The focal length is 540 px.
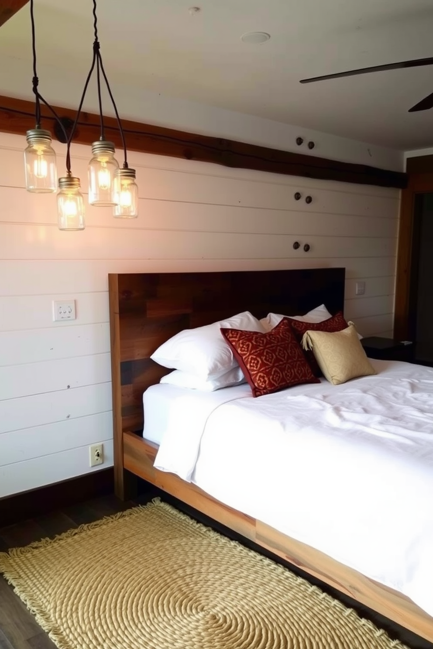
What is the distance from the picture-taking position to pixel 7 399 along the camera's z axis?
8.70 ft

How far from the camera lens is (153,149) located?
3012 mm

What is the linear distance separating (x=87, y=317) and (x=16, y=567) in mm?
1240

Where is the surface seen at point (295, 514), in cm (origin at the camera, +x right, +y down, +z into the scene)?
(29, 71, 201)

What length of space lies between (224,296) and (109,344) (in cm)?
77

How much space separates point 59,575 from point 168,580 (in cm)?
47

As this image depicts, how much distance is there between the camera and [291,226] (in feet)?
12.8

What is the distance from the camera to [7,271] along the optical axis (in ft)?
8.54

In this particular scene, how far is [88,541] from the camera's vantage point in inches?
102

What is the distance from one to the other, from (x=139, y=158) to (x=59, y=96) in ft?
1.71

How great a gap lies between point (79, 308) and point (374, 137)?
9.02 feet

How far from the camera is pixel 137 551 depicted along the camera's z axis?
8.16 feet

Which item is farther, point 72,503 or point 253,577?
point 72,503

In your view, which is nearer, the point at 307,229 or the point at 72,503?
the point at 72,503

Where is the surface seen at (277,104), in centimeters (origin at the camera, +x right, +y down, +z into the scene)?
(37, -135, 330)

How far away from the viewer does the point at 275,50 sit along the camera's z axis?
249 cm

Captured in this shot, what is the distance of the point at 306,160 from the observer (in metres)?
3.88

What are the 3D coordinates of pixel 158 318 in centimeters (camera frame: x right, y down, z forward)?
(-32, -4, 303)

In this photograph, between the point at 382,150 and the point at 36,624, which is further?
the point at 382,150

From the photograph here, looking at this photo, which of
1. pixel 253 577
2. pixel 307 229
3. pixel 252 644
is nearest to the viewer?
pixel 252 644

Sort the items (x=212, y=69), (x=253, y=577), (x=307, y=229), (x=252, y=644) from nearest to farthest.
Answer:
(x=252, y=644), (x=253, y=577), (x=212, y=69), (x=307, y=229)

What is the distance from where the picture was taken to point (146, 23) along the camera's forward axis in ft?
7.25

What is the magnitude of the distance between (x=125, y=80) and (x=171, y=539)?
2.36 m
